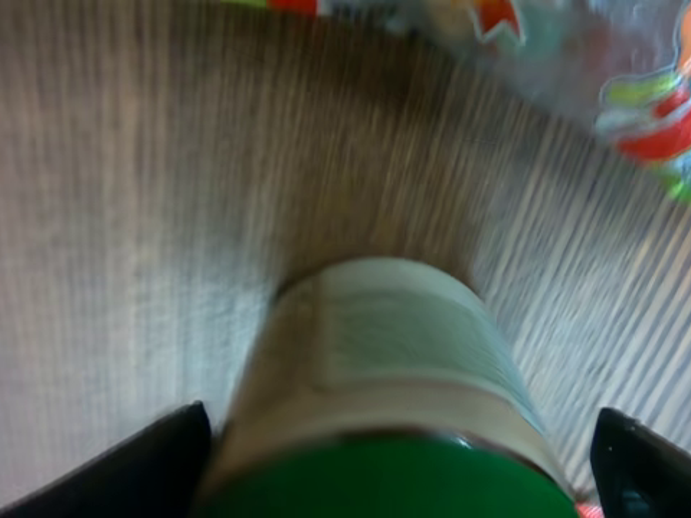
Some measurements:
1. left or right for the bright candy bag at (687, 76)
right
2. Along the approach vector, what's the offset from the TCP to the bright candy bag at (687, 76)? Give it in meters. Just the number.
0.011
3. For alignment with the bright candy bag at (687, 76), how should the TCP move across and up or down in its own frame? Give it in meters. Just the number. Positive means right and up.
(0.048, 0.066)
